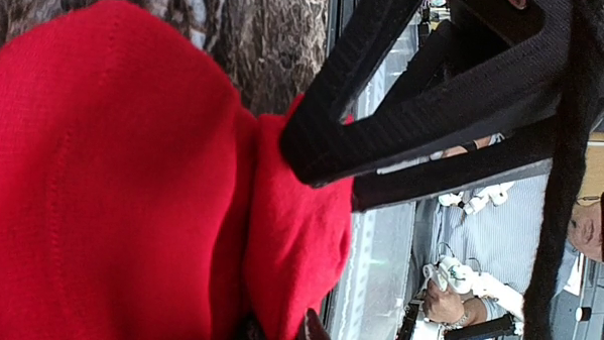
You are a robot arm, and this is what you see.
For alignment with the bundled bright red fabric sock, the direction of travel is left.
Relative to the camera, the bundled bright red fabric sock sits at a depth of 2.3 in.
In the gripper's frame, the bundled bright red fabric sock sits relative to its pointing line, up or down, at 1.9 in up.
